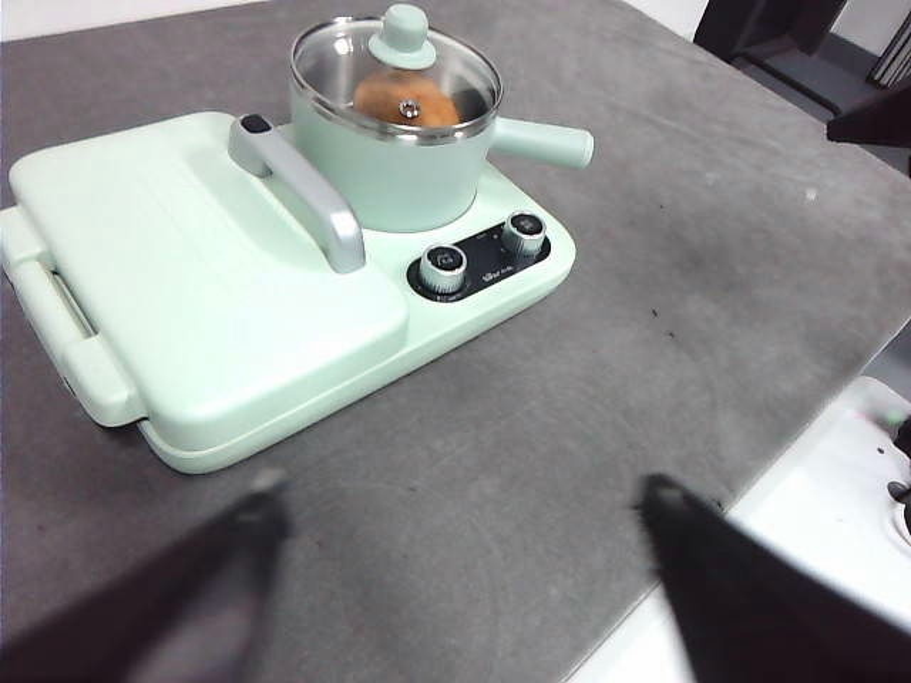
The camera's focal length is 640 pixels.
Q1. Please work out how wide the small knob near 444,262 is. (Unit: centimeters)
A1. 3.3

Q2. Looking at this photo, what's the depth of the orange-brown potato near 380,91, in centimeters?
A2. 46.3

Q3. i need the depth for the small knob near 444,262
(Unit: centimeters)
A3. 46.8

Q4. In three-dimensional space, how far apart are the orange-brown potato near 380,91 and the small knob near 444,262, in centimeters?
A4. 13.0

